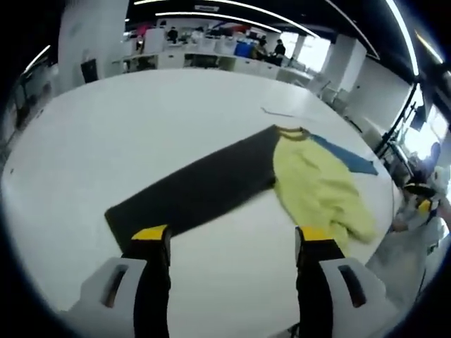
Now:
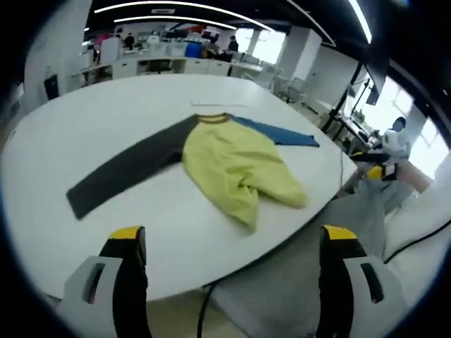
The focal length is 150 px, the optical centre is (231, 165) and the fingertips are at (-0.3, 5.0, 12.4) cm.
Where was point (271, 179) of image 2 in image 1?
[354, 215]
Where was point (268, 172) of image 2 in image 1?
[351, 207]
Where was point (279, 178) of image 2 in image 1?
[359, 213]
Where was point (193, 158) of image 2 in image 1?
[285, 184]
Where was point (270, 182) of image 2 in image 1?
[354, 218]
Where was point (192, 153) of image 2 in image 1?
[283, 178]
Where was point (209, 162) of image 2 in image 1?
[302, 190]
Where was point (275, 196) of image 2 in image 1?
[357, 233]
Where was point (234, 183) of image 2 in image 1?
[327, 218]
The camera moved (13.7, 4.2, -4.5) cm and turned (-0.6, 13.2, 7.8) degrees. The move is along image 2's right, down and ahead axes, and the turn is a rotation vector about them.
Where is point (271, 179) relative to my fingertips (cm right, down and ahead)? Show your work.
Same point in image 1: (354, 215)
Lens distortion: too large to triangulate
Estimated depth ≈ 34.3 cm
Right of the camera ≈ 9.4 cm
Down from the camera ≈ 3.5 cm
Offset = (right, down, depth) − fingertips = (9.4, 3.5, 34.3) − (-0.3, 5.0, 12.4) = (9.7, -1.5, 21.9) cm
Between the fingers? no
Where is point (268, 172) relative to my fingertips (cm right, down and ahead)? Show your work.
Same point in image 1: (351, 207)
Lens distortion: too large to triangulate
Estimated depth ≈ 36.0 cm
Right of the camera ≈ 9.1 cm
Down from the camera ≈ 1.9 cm
Offset = (right, down, depth) − fingertips = (9.1, 1.9, 36.0) − (-0.3, 5.0, 12.4) = (9.4, -3.1, 23.6) cm
Between the fingers? no
